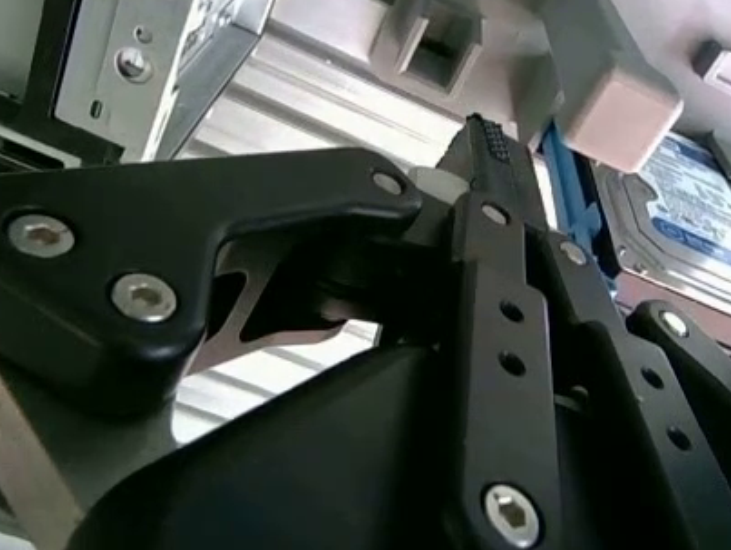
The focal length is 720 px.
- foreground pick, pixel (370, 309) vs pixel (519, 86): Pixel (370, 309).
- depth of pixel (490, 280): 9.7 cm.
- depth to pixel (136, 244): 8.2 cm.
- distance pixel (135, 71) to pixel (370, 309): 10.6 cm.
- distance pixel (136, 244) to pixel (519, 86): 29.0 cm.
